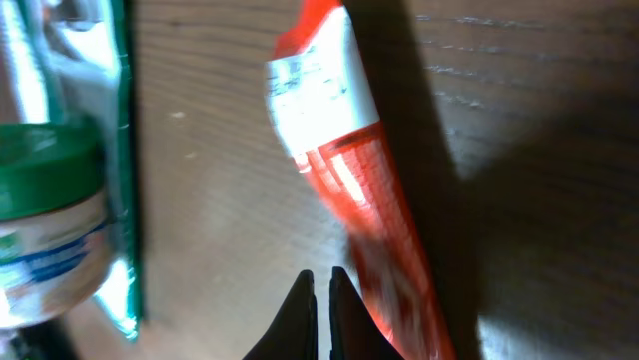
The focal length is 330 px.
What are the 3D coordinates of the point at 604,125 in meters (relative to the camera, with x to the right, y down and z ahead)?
(0.054, -0.010, 0.060)

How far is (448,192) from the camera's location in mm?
80

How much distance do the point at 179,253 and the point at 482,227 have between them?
0.146 m

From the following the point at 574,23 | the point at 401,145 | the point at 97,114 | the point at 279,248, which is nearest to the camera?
the point at 574,23

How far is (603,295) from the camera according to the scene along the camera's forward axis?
0.067 meters

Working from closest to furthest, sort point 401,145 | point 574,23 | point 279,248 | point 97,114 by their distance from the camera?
point 574,23, point 401,145, point 279,248, point 97,114

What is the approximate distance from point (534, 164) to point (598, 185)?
0.011 m

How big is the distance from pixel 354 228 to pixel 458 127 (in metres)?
0.035

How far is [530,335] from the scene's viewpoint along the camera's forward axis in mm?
77

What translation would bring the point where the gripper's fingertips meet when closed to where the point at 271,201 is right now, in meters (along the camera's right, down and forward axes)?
(-0.016, -0.027, 0.023)

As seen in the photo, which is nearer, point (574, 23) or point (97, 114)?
point (574, 23)

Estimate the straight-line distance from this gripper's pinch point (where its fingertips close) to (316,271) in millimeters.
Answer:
19

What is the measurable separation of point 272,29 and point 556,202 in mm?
88

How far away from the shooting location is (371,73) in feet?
0.277

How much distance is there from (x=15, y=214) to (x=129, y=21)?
0.314 feet

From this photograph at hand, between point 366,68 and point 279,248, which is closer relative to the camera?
point 366,68

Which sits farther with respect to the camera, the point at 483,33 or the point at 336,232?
the point at 336,232

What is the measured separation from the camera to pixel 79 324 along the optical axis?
1.072 feet

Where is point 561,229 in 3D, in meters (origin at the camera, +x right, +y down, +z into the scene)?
(0.052, 0.011, 0.068)

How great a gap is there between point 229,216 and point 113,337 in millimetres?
227

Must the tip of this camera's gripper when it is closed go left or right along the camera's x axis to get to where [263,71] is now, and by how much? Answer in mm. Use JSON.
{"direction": "left", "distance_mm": 17}

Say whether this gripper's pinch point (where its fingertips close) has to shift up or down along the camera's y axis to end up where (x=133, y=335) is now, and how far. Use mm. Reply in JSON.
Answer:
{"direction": "down", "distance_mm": 70}

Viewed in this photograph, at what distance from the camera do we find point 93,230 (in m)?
0.165

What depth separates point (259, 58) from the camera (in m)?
0.105

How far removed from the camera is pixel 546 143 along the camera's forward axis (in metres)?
0.066

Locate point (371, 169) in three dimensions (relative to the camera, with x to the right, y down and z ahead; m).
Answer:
(0.013, -0.002, 0.077)

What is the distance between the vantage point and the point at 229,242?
139 millimetres
